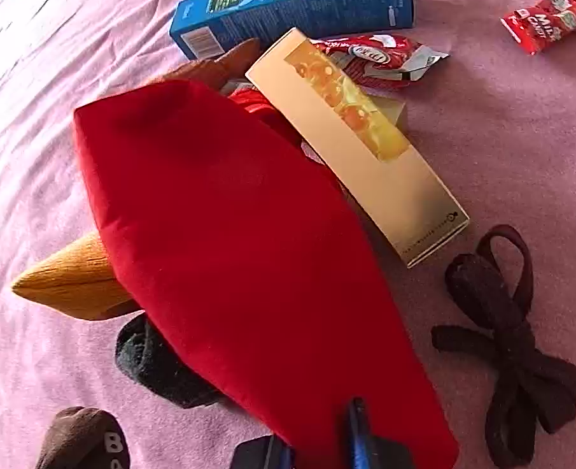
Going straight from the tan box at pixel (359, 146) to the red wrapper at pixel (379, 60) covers 0.071 metres.
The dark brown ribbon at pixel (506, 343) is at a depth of 0.150 metres.
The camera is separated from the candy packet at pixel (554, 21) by 0.197 metres.
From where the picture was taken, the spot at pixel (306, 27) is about 0.262 metres away.
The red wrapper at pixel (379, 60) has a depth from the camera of 0.200 metres.
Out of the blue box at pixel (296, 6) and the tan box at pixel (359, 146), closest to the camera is the tan box.
